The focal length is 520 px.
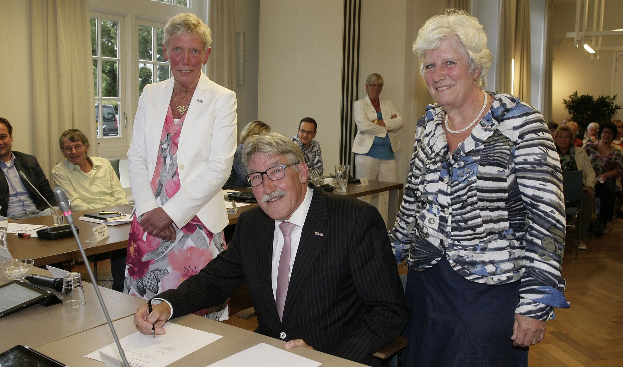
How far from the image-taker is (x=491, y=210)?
158 centimetres

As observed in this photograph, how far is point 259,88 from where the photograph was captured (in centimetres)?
762

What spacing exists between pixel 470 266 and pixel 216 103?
4.17 ft

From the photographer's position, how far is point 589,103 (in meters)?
11.6

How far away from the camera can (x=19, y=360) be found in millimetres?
1175

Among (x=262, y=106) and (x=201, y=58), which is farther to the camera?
(x=262, y=106)

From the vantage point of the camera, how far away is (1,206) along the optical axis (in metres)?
4.18

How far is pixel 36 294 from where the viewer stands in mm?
1705

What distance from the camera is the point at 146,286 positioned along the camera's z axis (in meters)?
2.20

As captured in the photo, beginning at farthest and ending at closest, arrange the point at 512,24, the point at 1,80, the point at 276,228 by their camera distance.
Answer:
the point at 512,24, the point at 1,80, the point at 276,228

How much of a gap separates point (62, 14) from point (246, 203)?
3060 millimetres

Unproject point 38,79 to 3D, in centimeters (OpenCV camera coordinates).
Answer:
(-277, -105, 525)

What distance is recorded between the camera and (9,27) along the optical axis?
5.10 m

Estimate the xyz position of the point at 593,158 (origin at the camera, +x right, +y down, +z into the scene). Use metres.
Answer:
(3.91, -0.35, 7.17)

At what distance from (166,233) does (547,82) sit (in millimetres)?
11496

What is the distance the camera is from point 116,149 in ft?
20.7

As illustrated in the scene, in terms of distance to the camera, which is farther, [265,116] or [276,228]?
[265,116]

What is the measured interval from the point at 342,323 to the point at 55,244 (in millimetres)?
1624

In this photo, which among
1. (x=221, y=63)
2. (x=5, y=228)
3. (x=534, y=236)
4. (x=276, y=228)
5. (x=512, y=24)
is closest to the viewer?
(x=534, y=236)

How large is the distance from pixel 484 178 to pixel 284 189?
635 millimetres

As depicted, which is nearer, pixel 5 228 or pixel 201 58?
pixel 201 58

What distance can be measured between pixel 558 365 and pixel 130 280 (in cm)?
248

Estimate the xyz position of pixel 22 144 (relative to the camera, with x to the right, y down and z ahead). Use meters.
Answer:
(-2.96, -0.40, 5.32)
